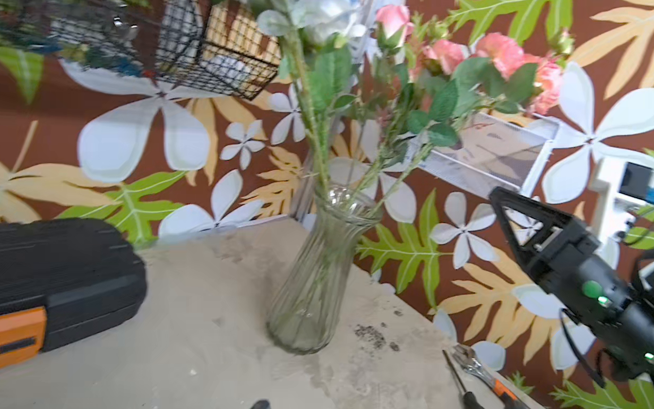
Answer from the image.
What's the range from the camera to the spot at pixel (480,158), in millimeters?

643 mm.

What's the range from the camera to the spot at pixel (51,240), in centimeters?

45.2 cm.

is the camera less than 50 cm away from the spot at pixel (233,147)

No.

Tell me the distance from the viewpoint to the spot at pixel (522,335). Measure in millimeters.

636 mm.

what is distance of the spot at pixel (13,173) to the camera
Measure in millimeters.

479 mm.

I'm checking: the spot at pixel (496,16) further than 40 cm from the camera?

Yes.

